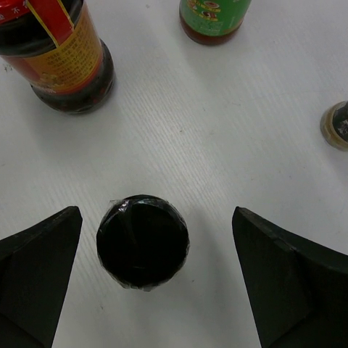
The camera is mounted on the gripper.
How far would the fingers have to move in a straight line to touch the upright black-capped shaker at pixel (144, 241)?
3.1 cm away.
